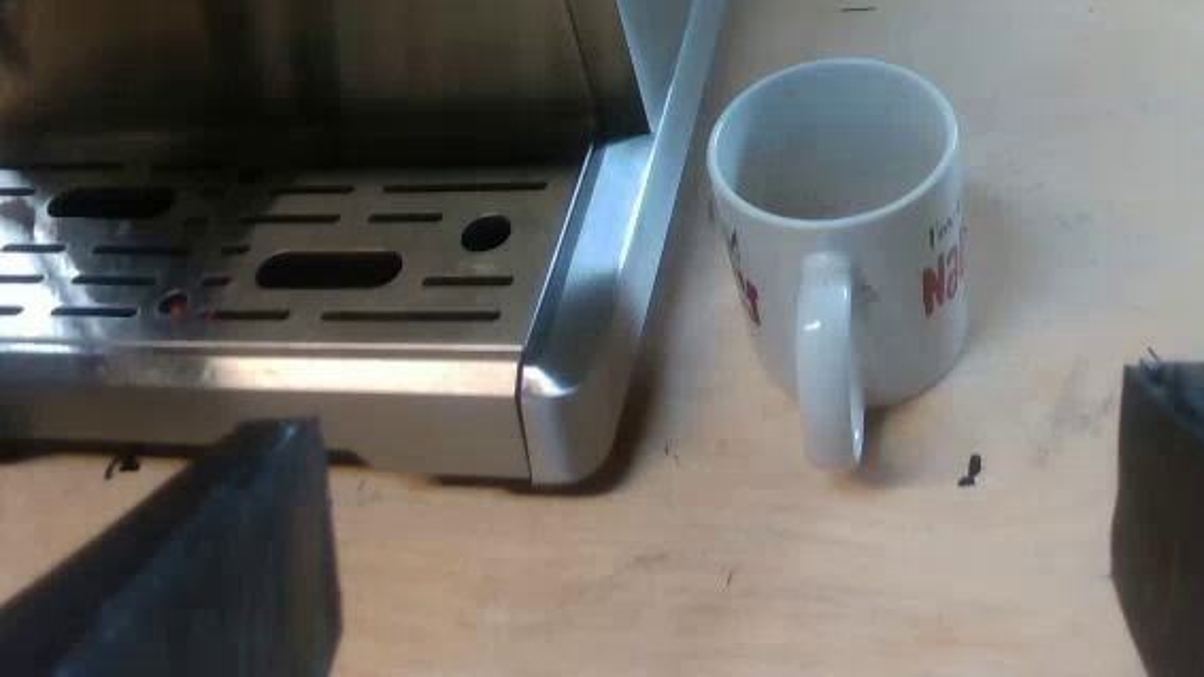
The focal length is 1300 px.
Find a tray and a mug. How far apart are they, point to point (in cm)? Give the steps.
Tray: pixel (320, 230), depth ≈ 49.0 cm
Mug: pixel (837, 230), depth ≈ 39.5 cm
Difference across the image ≈ 18.4 cm
Depth difference = 49.0 − 39.5 = 9.5 cm
Total distance = √(difference across the image² + depth difference²) = √(18.4² + 9.5²) = 20.7 cm
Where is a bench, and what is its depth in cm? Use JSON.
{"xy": [1107, 39], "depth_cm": 58.3}
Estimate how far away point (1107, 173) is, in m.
0.523
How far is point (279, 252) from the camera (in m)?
0.484
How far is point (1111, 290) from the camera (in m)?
0.479
